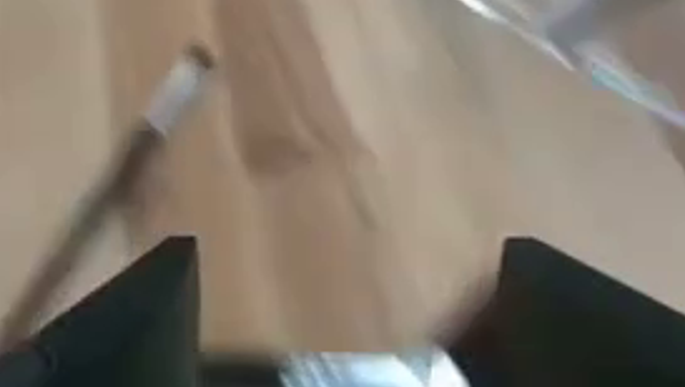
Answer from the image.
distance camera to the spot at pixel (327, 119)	10.9 in
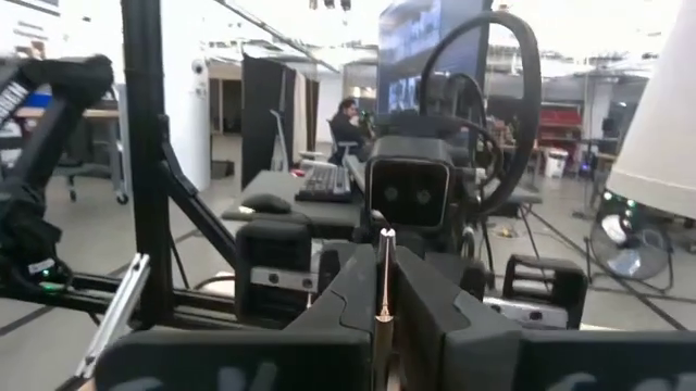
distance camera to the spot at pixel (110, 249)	102.6 in
